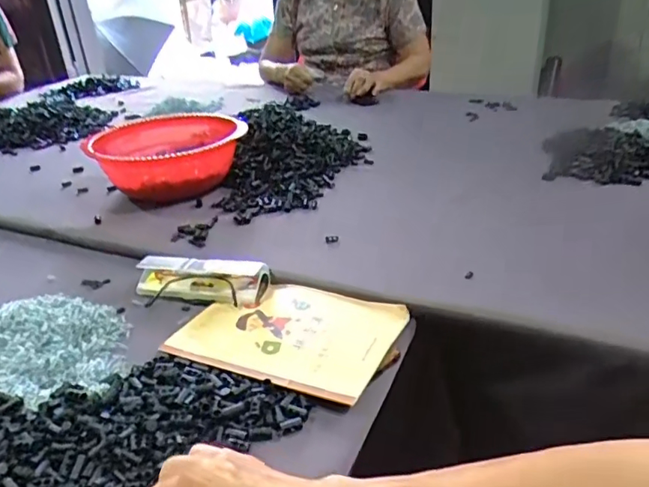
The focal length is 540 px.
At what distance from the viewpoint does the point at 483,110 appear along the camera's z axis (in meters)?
1.214

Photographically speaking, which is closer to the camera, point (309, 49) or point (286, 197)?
point (286, 197)

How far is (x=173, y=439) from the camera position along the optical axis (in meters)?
0.434

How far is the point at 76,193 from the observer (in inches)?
36.29

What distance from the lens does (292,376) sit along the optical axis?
0.483 meters

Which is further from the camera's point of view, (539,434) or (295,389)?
(539,434)

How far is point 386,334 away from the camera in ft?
1.701

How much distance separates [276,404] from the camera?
18.10 inches

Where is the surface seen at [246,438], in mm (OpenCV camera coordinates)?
(-63, 156, 434)

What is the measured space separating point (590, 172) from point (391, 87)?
27.90 inches

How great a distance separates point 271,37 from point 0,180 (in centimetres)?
105.7

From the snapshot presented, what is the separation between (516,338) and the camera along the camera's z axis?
52.2cm

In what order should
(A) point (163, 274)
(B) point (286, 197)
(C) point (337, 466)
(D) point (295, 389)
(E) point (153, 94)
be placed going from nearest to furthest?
(C) point (337, 466), (D) point (295, 389), (A) point (163, 274), (B) point (286, 197), (E) point (153, 94)

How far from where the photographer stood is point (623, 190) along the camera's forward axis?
817 millimetres

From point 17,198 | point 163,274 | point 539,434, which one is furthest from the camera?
point 17,198

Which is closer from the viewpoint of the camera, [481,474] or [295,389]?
[481,474]

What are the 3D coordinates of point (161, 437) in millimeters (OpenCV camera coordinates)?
(-129, 153, 428)

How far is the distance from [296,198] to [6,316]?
394mm

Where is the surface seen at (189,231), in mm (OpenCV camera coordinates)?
(-183, -16, 739)

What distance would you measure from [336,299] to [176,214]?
0.326m

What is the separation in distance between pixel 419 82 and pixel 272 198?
0.932 meters

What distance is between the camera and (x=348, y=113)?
135.9 cm

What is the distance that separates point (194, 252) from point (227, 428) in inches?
11.91
